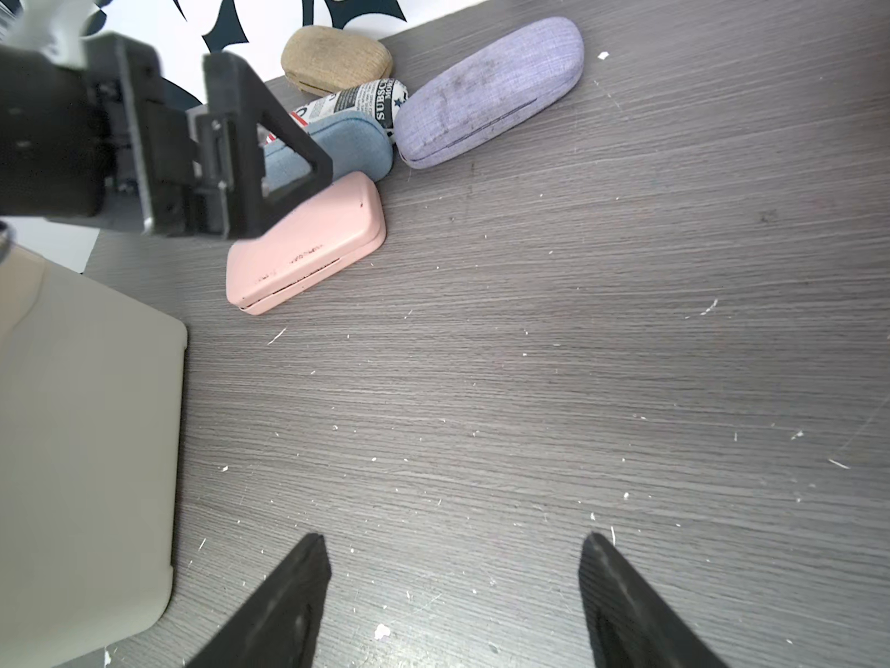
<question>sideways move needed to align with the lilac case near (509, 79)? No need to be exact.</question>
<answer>Right by 4 cm.</answer>
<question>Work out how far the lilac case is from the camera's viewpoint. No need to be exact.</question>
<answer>Around 28 cm.</answer>
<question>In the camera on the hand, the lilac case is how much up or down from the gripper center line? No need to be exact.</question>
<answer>Up by 12 cm.</answer>
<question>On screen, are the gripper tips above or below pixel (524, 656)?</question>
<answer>Above.</answer>
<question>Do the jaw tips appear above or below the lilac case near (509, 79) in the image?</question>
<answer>Below.</answer>
